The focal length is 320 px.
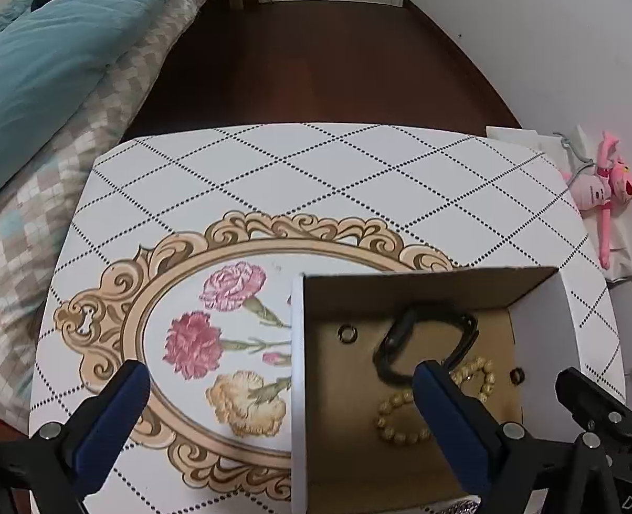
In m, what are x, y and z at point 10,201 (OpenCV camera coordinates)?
(-0.335, -0.067, 0.232)

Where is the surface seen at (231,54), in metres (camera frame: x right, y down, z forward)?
(-0.351, -0.915, 1.206)

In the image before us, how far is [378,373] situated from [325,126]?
244 millimetres

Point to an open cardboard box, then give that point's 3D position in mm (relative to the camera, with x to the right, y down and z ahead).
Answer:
(299, 385), at (-7, 58, 137)

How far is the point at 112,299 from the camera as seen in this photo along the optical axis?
0.22m

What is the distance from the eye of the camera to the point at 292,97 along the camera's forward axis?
41.26 inches

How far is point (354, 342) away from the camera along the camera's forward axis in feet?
0.71

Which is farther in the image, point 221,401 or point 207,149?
point 207,149

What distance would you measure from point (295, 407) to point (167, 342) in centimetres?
12.7

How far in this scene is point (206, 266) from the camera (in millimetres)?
241

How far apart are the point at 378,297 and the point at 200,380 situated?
132mm

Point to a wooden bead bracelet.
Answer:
(402, 418)

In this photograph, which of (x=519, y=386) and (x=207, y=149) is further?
(x=207, y=149)

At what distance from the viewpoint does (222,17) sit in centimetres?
146.1

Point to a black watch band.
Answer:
(426, 337)

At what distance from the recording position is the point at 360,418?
7.62 inches

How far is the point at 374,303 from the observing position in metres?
0.20

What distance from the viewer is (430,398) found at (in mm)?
93

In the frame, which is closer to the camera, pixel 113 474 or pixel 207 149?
pixel 113 474

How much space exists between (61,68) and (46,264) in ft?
0.80
